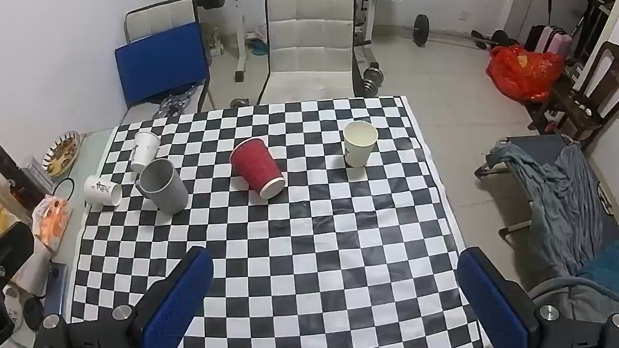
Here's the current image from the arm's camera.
Is the white cup at (361, 135) more than 3cm wide, edge to edge?
A. No
B. Yes
B
I'd like to know which is nearer the camera: the grey cup at (170, 186) or the orange bag.
A. the orange bag
B. the grey cup
B
Which item takes up more length in the real world, the red ribbed paper cup at (253, 161) or the white cup at (361, 135)?
A. the red ribbed paper cup
B. the white cup
A
